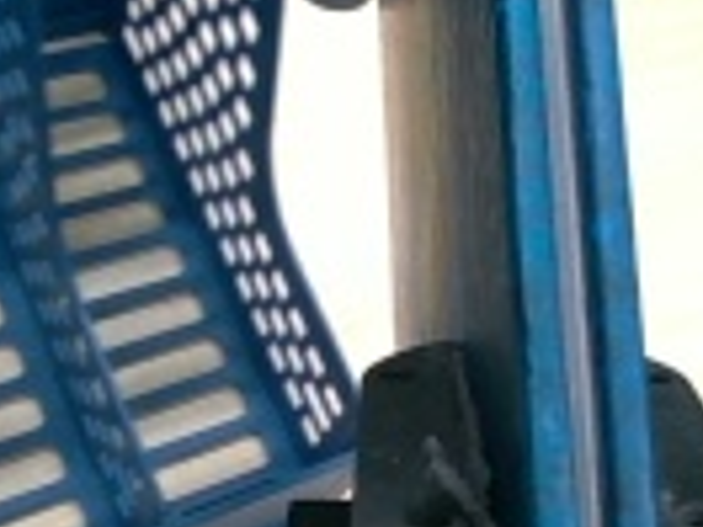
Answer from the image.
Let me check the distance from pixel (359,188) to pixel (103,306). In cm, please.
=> 14.2
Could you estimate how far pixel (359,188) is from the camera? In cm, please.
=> 57.5
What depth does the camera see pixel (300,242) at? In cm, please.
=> 55.2
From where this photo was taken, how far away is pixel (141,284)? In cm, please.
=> 51.8
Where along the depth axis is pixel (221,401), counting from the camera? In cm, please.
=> 50.2
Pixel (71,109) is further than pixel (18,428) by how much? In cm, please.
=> 7.1
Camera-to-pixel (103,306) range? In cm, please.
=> 50.5
